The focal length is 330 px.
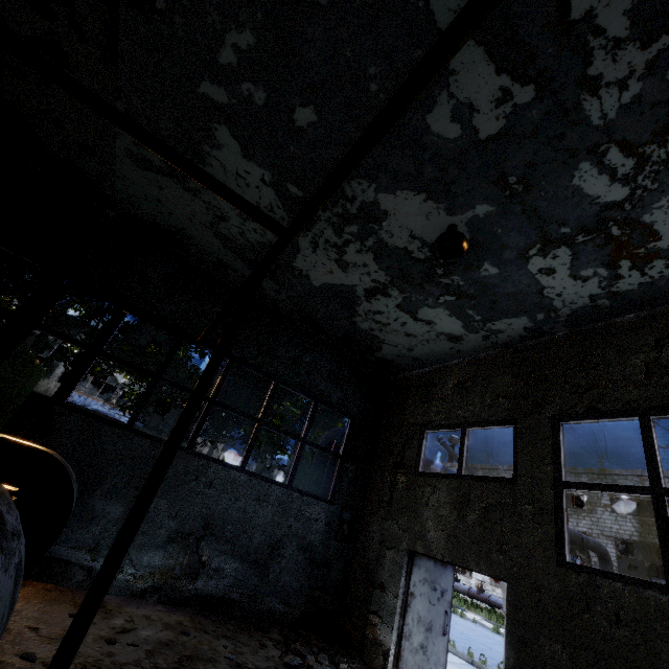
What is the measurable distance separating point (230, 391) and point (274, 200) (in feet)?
32.4

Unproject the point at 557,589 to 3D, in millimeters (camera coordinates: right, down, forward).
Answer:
(3385, 3861, 5074)

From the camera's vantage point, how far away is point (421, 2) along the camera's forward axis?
345 cm

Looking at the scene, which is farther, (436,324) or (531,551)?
(436,324)

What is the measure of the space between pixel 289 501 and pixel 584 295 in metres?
7.74

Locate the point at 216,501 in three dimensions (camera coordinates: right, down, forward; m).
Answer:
(-2.60, 3.69, 7.39)

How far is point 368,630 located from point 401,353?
257 inches

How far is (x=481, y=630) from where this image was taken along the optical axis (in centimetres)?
1642

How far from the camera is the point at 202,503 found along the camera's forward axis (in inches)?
285

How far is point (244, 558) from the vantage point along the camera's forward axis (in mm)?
7367

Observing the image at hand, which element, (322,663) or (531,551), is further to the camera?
(322,663)

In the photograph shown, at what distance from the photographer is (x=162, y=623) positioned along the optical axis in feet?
18.5

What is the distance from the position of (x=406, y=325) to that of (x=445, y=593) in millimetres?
6162

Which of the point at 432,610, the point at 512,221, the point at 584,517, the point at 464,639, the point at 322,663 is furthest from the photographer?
the point at 584,517

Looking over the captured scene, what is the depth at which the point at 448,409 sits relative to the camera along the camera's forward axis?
8.55 m

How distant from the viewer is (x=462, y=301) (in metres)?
7.12

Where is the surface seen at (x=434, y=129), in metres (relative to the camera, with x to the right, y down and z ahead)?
(1.32, -2.72, 4.43)

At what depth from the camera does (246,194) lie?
6.31m

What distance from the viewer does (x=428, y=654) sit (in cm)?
693

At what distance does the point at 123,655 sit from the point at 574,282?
876cm

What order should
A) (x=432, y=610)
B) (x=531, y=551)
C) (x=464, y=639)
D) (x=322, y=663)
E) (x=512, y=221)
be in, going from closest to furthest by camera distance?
(x=512, y=221)
(x=531, y=551)
(x=322, y=663)
(x=432, y=610)
(x=464, y=639)

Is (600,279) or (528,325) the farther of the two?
(528,325)

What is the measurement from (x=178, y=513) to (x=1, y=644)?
126 inches
